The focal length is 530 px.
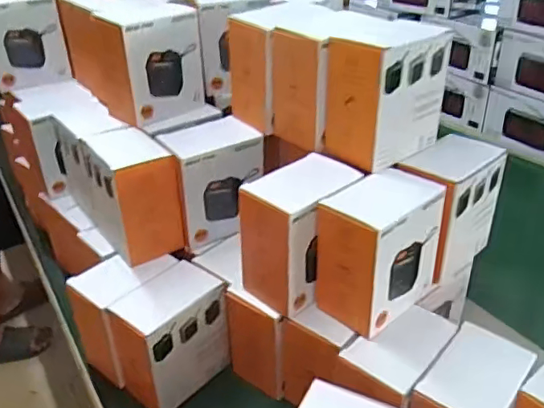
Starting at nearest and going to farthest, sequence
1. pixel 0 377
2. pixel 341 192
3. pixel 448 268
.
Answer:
pixel 341 192, pixel 448 268, pixel 0 377

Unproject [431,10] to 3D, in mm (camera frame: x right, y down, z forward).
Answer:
(310, -374, 1036)

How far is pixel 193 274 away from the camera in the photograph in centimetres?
53.6

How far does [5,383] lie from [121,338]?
1.169 m

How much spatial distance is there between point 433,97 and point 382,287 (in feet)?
0.618

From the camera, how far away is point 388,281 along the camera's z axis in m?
0.438

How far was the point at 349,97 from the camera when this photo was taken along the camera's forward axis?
1.546 feet

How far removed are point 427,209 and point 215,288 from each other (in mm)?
212

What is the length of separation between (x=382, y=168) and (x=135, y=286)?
0.874ft

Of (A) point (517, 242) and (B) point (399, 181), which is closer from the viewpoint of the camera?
(B) point (399, 181)

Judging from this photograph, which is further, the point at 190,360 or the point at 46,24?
the point at 46,24

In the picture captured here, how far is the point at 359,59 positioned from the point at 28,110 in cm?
41.7

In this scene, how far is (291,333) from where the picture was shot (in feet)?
1.607

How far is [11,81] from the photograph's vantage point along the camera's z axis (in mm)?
691

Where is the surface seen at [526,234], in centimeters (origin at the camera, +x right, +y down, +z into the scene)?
(45.5, 5.5, 95.3)

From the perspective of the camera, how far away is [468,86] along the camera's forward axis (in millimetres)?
1024

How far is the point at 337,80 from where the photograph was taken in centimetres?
47.2

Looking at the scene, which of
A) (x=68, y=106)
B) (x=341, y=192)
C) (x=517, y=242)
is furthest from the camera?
(x=517, y=242)

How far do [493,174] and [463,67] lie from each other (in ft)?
1.885

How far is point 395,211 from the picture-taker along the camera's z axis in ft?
1.400

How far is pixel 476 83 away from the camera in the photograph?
1.011 m

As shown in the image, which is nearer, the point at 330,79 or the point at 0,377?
the point at 330,79

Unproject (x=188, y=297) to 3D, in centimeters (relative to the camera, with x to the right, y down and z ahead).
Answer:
(-8.0, 9.0, 51.0)
